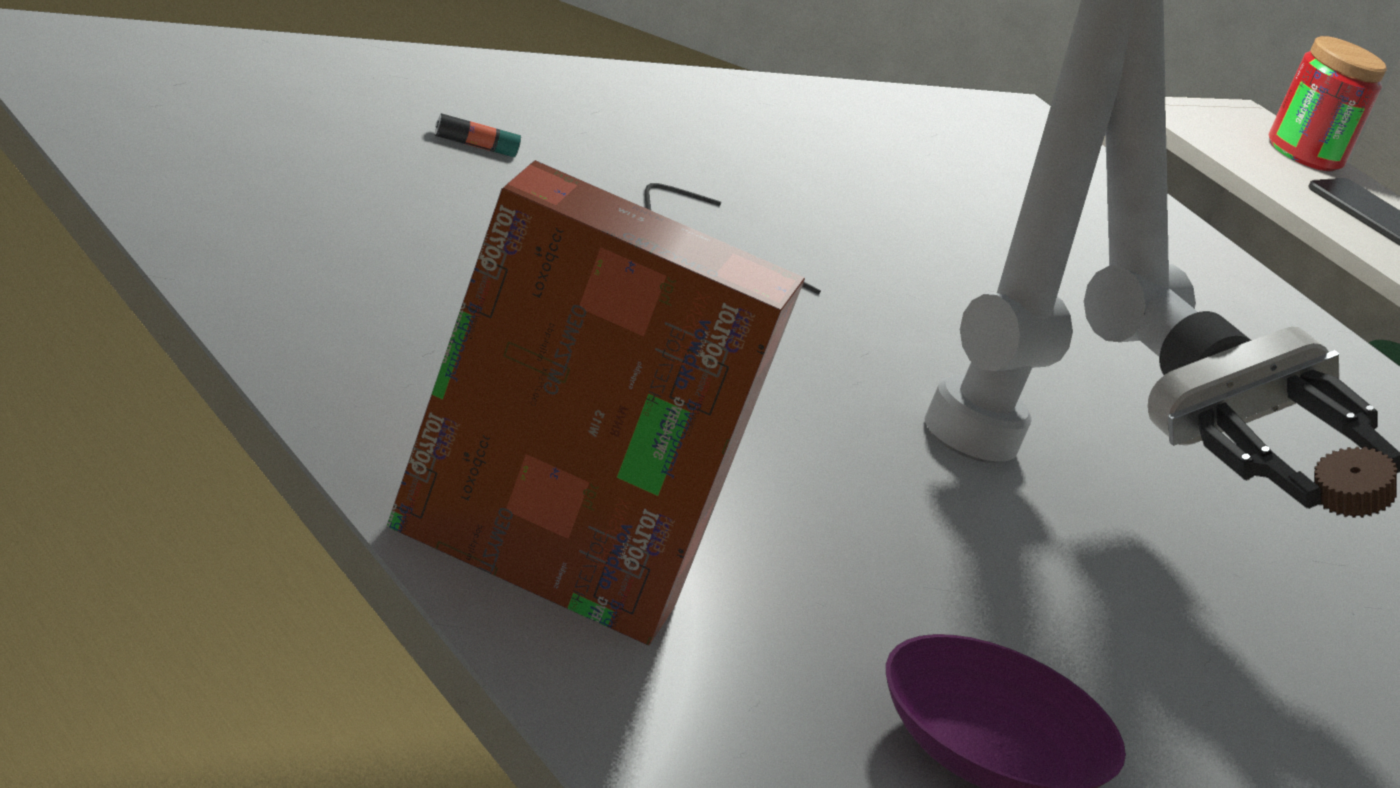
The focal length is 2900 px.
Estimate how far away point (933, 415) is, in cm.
206.0
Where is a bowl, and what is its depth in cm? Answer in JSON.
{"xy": [1001, 715], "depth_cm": 172.8}
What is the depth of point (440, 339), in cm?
193.2
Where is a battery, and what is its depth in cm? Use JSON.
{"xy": [477, 135], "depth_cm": 223.9}
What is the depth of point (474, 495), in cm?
166.6
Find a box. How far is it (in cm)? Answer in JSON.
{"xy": [592, 399], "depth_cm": 162.6}
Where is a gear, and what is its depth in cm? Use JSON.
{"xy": [1356, 482], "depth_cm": 183.6}
